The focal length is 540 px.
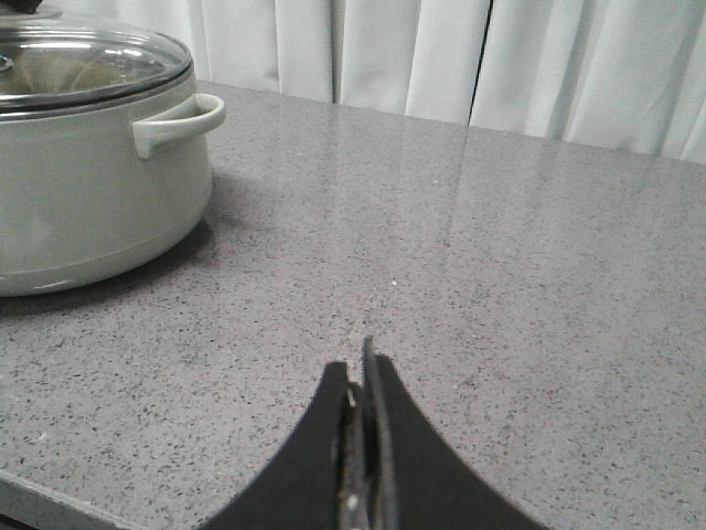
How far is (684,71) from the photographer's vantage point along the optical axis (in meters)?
0.64

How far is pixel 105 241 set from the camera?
1.195 ft

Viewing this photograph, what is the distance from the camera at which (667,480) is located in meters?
0.29

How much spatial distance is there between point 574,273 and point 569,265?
1.1 centimetres

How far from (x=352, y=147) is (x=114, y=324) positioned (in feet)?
1.24

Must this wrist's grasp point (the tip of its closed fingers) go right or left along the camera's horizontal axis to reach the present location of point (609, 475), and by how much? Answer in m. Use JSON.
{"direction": "right", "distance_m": 0.133}

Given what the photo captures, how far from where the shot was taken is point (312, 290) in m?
0.41

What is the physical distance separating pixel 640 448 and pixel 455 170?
1.221 feet

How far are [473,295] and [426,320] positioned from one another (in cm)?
5.2

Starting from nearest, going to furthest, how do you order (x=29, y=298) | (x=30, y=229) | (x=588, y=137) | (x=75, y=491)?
1. (x=75, y=491)
2. (x=30, y=229)
3. (x=29, y=298)
4. (x=588, y=137)

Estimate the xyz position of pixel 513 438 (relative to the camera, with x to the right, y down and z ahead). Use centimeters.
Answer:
(9.1, 10.3, 30.3)

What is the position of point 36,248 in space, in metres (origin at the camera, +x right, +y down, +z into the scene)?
(-0.197, -0.002, 0.344)

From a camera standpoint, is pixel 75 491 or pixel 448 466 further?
pixel 75 491

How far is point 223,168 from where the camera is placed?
580mm

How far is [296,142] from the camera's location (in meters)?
0.65

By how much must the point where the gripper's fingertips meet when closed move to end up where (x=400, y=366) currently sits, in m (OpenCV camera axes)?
(0.029, 0.040, 0.228)

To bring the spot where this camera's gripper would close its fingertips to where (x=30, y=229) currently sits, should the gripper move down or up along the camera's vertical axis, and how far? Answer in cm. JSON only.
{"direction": "up", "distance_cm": 4.6}

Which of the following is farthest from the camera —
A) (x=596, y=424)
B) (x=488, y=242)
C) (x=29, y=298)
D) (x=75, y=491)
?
(x=488, y=242)

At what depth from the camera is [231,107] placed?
0.75 metres

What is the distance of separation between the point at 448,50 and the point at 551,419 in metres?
0.52

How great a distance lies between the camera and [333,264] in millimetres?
437

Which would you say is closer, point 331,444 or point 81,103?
point 331,444

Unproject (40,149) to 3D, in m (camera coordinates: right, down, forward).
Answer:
(-0.179, -0.059, 0.318)

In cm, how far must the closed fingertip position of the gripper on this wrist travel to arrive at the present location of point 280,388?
21.7

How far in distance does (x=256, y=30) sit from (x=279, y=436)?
63.8 cm

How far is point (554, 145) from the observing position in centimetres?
70.3

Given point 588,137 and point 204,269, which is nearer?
point 204,269
